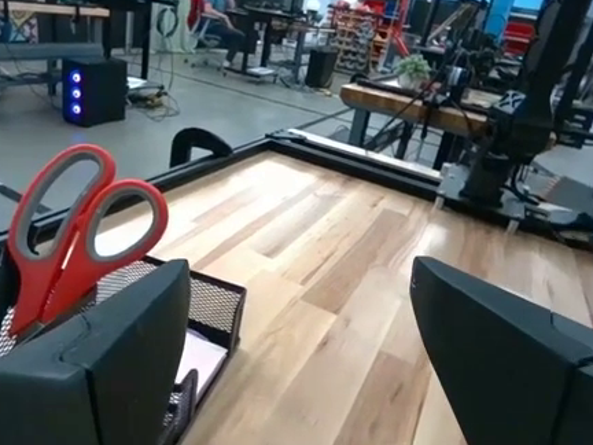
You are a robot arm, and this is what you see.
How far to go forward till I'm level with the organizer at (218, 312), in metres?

Depth-wise, along the approach, the organizer at (218, 312) lies in front of the fingers by 0.192 metres.

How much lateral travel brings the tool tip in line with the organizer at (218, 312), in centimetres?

The side offset from the fingertips to the organizer at (218, 312) works out to 4.8 centimetres to the left.

